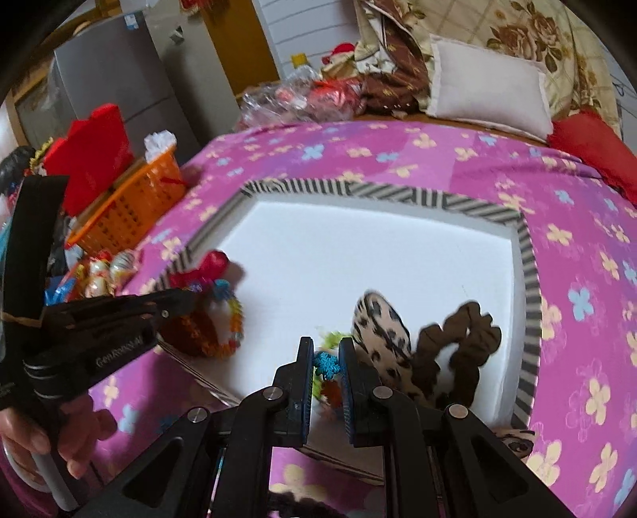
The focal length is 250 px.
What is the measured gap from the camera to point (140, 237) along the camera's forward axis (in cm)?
40.5

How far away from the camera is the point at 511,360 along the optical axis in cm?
12.2

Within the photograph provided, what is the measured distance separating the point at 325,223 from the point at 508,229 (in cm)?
19.2

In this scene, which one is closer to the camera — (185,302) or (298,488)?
(298,488)

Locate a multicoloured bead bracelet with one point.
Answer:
[227,314]

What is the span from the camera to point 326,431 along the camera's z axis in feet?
0.45

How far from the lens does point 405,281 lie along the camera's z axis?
0.19 m

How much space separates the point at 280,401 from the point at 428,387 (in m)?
0.09

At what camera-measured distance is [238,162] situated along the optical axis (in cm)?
48.9

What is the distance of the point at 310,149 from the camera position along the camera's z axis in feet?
1.34

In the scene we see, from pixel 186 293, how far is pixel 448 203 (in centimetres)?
24.1

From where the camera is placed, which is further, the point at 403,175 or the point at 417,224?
the point at 403,175

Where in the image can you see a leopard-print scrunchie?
[382,334]

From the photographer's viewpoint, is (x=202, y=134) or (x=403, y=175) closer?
(x=403, y=175)

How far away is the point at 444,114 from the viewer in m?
0.52

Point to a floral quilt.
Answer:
[529, 36]

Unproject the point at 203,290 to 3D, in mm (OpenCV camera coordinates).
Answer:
(-110, 7, 213)

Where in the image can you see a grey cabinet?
[118,76]

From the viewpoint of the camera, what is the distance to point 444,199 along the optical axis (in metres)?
0.20

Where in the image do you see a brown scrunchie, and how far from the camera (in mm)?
(457,347), 125 mm

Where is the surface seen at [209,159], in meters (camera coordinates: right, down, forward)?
(-0.292, -0.323, 0.539)

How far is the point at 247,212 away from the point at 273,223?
58 mm
